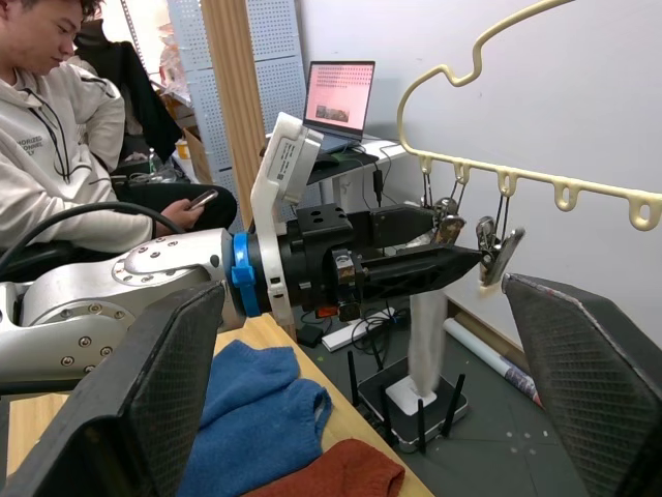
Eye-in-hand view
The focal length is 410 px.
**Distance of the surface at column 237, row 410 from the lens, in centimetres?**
About 39.8 centimetres from the camera.

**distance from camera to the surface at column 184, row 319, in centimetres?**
Estimated at 8.0 centimetres.

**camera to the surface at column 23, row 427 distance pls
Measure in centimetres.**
Estimated at 39.5 centimetres.

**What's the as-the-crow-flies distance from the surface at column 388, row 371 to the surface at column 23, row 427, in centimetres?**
About 87.9 centimetres, straight-line.

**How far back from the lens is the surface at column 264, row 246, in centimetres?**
About 22.0 centimetres from the camera.

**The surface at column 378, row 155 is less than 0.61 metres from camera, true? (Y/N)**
N

